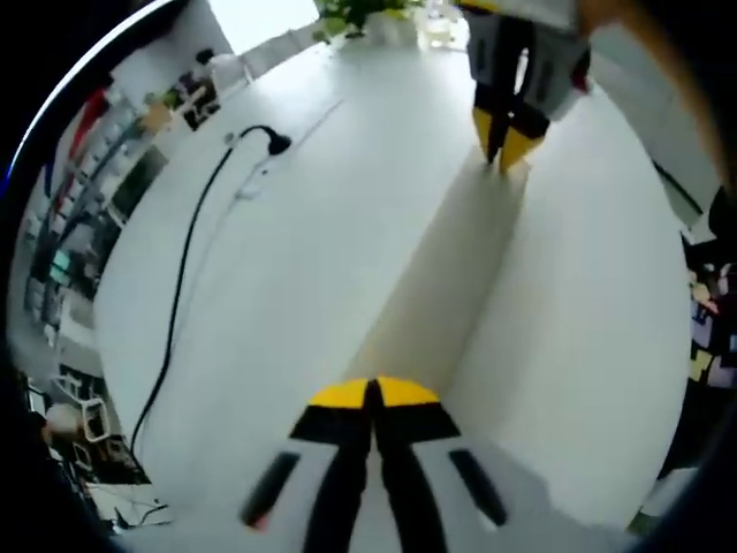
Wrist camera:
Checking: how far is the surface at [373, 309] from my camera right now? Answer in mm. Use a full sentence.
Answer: In this image, the depth of the surface at [373, 309] is roughly 167 millimetres.
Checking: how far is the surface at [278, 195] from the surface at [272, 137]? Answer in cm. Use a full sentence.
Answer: The surface at [278, 195] and the surface at [272, 137] sit about 10 centimetres from each other.
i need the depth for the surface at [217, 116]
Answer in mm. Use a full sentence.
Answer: The surface at [217, 116] sits 522 millimetres from the camera.
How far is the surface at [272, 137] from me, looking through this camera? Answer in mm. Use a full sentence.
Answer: The surface at [272, 137] is at a depth of 263 millimetres.
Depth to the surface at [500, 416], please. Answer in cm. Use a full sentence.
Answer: Measured from the camera, the surface at [500, 416] is 12 centimetres away.
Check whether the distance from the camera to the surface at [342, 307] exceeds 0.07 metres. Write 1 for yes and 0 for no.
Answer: 1
